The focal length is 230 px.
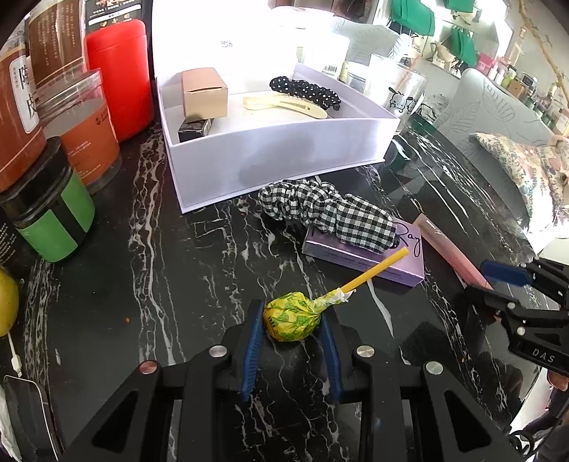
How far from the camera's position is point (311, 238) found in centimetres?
14.9

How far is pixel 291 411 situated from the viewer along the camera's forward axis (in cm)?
9.7

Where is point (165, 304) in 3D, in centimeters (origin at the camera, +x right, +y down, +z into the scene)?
(-7.3, 4.4, 12.5)

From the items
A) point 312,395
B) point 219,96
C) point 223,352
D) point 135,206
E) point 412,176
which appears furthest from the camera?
point 412,176

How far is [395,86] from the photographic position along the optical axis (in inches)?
9.12

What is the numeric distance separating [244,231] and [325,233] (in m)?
0.057

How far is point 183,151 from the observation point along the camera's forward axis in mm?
131

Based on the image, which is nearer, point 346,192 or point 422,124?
point 346,192

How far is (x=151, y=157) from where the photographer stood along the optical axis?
0.685ft

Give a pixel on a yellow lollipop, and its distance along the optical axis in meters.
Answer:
[292, 321], 0.102 meters

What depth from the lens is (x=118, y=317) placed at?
0.113m

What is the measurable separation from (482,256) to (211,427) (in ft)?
0.904

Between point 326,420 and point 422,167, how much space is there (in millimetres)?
300

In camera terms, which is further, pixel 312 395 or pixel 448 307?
pixel 448 307

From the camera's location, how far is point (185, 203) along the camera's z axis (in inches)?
6.45

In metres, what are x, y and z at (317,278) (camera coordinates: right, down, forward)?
(0.021, 0.031, 0.149)

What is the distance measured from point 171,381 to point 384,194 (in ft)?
0.726

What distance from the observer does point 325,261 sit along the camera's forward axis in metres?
0.158
